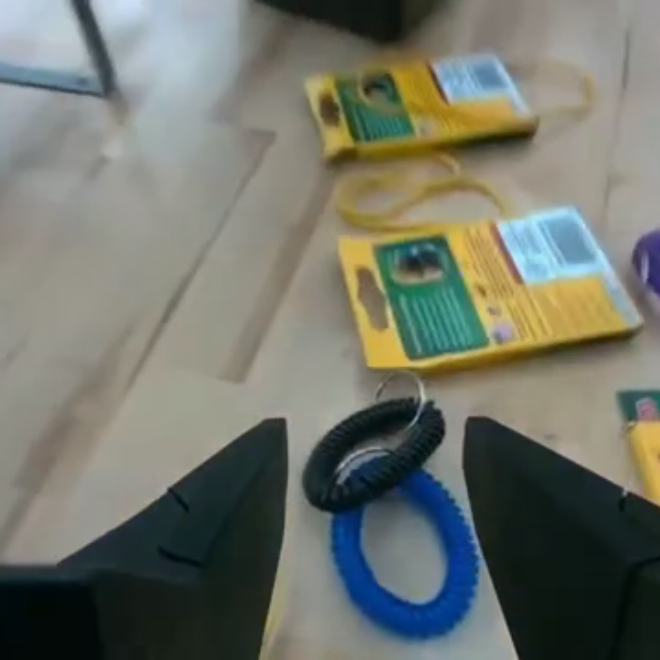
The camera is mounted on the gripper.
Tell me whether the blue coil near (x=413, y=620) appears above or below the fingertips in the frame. In the frame, the blue coil near (x=413, y=620) is below the fingertips.
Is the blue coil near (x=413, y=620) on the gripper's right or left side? Easy: right.
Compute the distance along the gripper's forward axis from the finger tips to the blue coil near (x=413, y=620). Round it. 4 cm in the pointing direction.
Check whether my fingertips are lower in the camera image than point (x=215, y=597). No.
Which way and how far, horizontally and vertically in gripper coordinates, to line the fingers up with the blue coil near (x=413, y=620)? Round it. You'd move 2 cm right and 9 cm down.
